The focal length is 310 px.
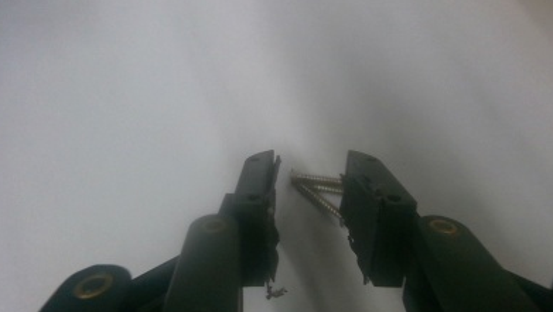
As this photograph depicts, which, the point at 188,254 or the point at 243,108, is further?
the point at 243,108

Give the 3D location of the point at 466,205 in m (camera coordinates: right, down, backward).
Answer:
(0.072, 0.019, -0.115)

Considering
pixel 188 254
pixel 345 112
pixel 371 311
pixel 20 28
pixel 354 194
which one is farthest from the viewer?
pixel 20 28

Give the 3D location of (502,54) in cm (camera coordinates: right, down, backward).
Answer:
(9.7, -4.4, -13.1)

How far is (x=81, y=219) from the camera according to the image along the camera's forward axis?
0.407 feet

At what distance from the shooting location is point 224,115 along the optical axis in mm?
132

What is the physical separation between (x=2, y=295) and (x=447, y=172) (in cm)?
17.9

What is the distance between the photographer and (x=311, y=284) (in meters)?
0.111

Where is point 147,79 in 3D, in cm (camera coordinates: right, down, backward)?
(-5.8, -3.4, -13.9)

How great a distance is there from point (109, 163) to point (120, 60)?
0.049 metres

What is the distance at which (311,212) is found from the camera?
11.8 cm

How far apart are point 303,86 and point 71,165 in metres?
0.104

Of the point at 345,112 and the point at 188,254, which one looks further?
the point at 345,112

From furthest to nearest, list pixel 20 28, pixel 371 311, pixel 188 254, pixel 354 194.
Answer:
pixel 20 28
pixel 371 311
pixel 354 194
pixel 188 254

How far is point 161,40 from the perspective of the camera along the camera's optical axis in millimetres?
144

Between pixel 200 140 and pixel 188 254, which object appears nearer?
pixel 188 254

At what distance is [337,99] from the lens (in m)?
0.130

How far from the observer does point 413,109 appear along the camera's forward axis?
12.7 cm

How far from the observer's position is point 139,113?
5.31 inches

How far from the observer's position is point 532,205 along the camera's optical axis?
0.371 feet

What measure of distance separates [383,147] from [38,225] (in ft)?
0.470

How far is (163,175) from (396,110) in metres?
0.100

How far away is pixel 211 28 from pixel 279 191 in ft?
0.272
